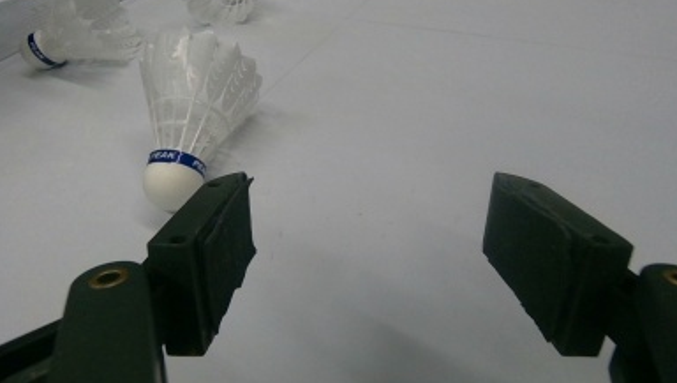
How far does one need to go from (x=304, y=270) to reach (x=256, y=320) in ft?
0.084

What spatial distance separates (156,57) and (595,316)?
0.638 ft

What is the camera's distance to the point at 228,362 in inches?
5.12

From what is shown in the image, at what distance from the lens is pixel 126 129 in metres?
0.231

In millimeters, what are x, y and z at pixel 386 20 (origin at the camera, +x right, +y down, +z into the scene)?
(37, -132, 294)

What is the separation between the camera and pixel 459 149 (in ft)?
0.622

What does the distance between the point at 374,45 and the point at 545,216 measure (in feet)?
0.720

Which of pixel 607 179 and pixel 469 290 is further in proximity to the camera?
pixel 607 179

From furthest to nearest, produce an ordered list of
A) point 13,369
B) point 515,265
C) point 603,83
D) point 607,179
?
point 603,83, point 607,179, point 515,265, point 13,369

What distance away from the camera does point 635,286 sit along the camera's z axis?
0.068 m

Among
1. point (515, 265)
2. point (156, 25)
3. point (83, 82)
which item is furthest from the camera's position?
point (156, 25)

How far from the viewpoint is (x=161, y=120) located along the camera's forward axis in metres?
0.174

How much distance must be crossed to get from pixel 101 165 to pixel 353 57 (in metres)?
0.168

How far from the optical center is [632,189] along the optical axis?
164 millimetres

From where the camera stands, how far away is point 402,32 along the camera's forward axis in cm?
27.8

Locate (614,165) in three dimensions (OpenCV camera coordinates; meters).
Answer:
(0.126, -0.012, 0.174)

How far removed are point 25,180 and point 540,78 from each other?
0.297 meters

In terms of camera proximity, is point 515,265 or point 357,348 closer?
point 515,265

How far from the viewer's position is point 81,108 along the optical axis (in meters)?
0.253

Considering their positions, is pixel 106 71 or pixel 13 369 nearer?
pixel 13 369

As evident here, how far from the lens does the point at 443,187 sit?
0.569ft

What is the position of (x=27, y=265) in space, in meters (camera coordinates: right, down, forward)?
(-0.138, 0.033, 0.168)

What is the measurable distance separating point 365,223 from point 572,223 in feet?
0.316
